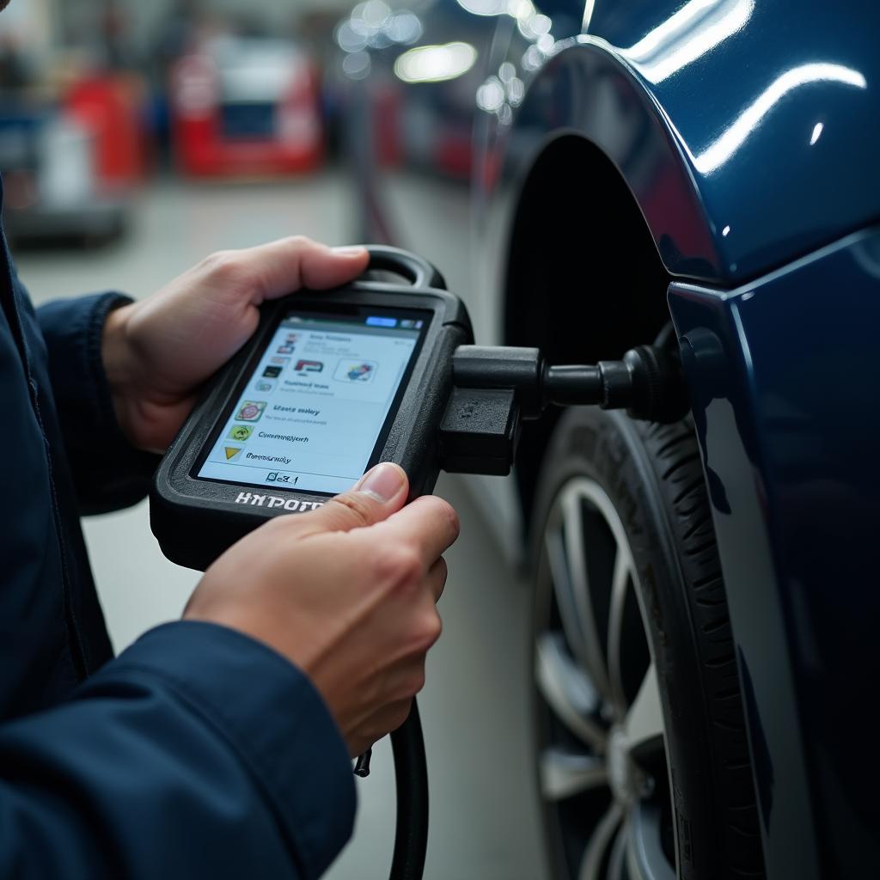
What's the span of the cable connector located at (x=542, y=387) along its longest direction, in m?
0.114 m.
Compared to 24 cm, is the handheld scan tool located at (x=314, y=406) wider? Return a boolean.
False
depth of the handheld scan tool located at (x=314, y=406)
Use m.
0.730 m.
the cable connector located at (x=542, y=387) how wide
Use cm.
5.9 cm.
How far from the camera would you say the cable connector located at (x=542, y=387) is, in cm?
71.2 cm.
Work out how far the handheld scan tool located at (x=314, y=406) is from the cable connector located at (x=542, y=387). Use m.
0.112 m.
